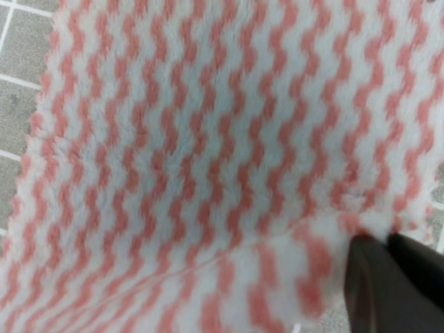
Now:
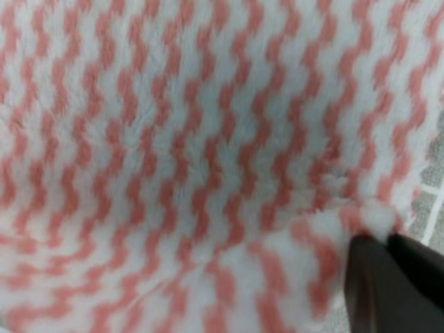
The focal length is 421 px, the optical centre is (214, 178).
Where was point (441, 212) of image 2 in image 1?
out of view
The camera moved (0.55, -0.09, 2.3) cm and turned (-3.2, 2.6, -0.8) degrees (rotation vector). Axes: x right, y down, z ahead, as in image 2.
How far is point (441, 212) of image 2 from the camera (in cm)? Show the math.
In image 1: out of view, so can't triangulate
Depth by eye ≈ 16.8 cm
